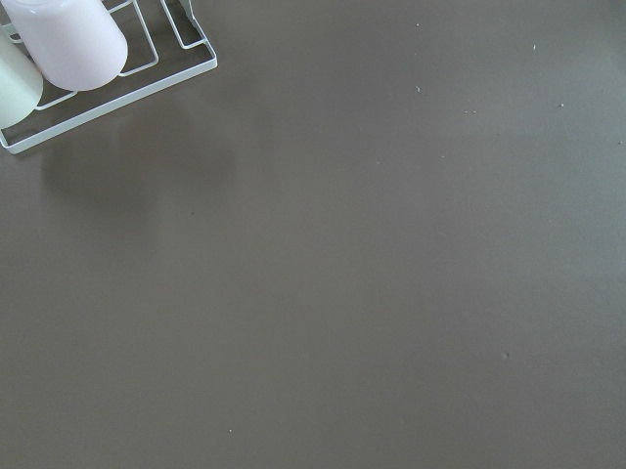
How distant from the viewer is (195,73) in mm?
484

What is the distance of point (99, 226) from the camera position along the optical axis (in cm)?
43.6

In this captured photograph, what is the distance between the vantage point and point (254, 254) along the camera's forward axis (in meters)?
0.447

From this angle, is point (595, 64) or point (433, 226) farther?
point (595, 64)

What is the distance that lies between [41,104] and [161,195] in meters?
0.153

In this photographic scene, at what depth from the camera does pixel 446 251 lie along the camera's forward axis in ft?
1.549

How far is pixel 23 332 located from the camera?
40.6 cm

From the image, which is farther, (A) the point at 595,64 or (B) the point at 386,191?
(A) the point at 595,64

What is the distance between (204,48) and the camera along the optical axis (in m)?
0.492

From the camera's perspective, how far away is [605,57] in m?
0.558

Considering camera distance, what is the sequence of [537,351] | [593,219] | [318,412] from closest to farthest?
[318,412] < [537,351] < [593,219]

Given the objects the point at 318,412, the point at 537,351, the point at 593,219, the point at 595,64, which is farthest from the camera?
the point at 595,64

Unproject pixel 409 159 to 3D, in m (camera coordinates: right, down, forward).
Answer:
(0.104, -0.084, 0.493)

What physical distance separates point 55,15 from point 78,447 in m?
0.346

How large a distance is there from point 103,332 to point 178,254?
9.6cm

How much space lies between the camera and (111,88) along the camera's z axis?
1.534 ft

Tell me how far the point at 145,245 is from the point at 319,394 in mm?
217

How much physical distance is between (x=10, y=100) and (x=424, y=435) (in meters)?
0.453

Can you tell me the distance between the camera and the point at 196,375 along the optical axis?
41.4cm

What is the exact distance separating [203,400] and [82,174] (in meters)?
0.248

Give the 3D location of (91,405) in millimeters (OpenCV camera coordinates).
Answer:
(-195, 147, 398)

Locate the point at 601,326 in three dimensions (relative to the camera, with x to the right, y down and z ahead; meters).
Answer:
(0.299, 0.094, 0.472)

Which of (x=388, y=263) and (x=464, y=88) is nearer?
(x=388, y=263)
